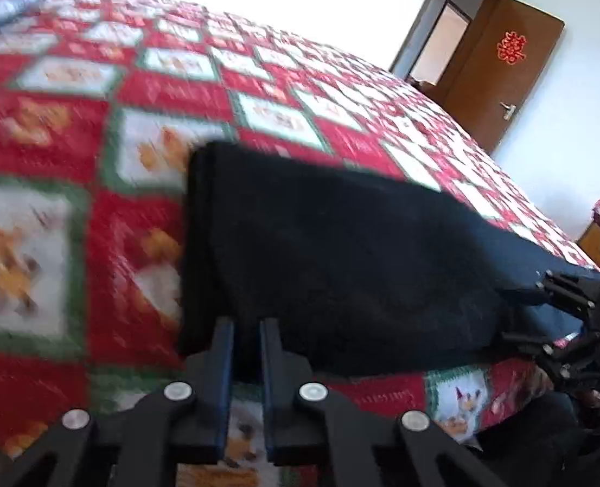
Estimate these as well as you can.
Of the two, pixel (204, 442) and pixel (297, 381), the farther is pixel (297, 381).
Comparing pixel (462, 359) with pixel (335, 444), the object at greater depth is pixel (462, 359).
The depth of pixel (319, 280) is 0.16 m.
